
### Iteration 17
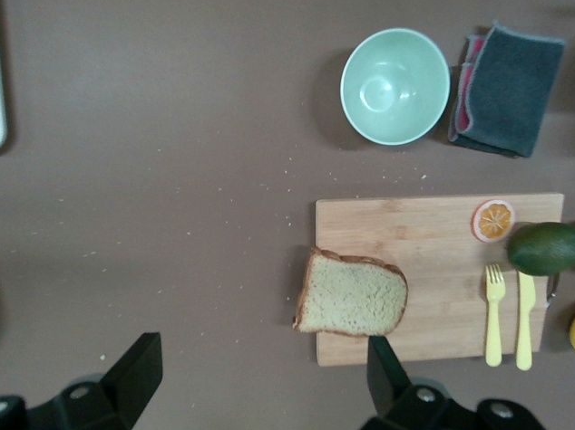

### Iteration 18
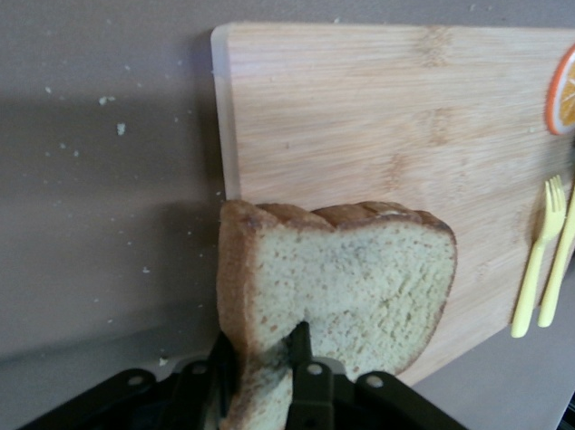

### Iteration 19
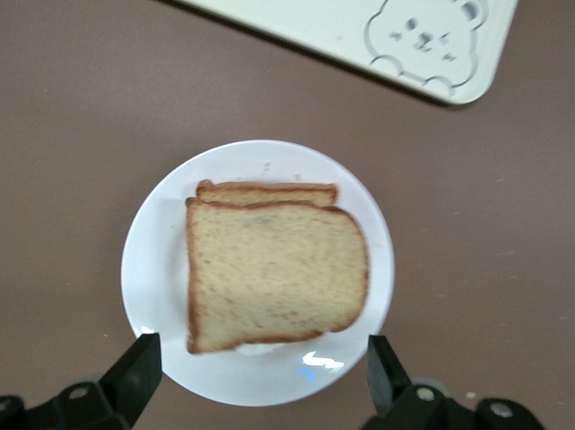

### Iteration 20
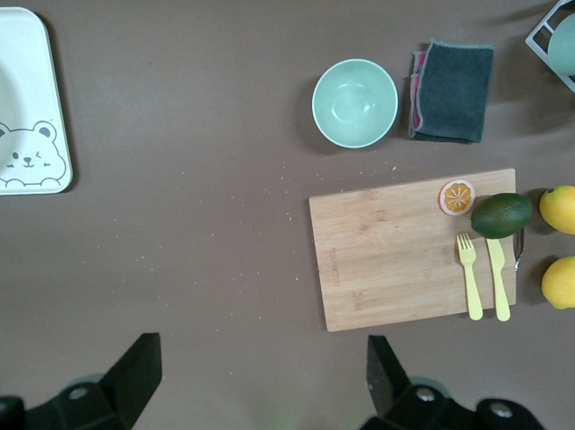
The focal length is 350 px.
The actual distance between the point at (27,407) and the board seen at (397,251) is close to 28.9 inches.
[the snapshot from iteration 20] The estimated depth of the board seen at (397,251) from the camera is 22.6 inches.
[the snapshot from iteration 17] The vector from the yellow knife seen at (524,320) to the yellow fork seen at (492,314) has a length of 2.0 inches.
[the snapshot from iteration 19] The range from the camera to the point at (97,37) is 11.7 inches.
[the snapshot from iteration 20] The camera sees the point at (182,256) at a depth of 23.4 inches.
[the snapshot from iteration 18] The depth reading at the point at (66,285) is 5.0 inches.
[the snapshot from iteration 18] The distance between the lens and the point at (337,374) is 4.8 inches.
